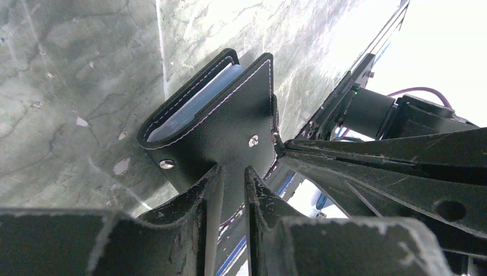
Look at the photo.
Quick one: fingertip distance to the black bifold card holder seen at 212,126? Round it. 4 cm
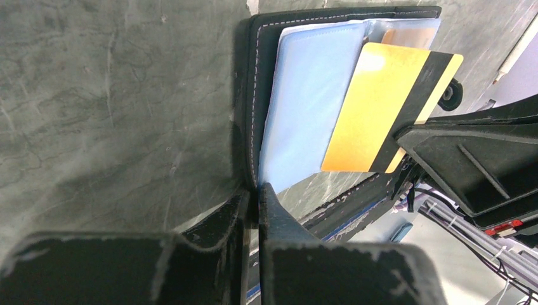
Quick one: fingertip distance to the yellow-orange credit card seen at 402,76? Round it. 10 cm
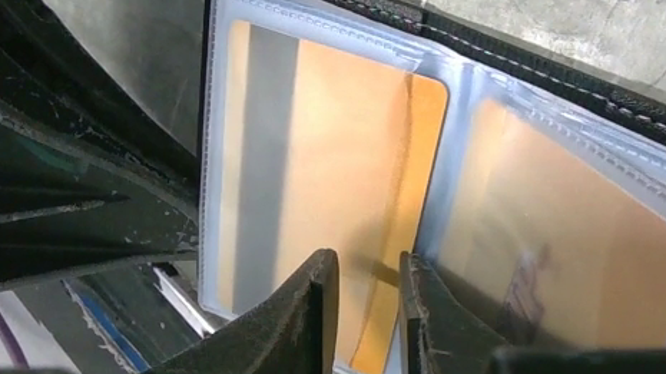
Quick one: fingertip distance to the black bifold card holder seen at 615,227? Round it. 6 cm
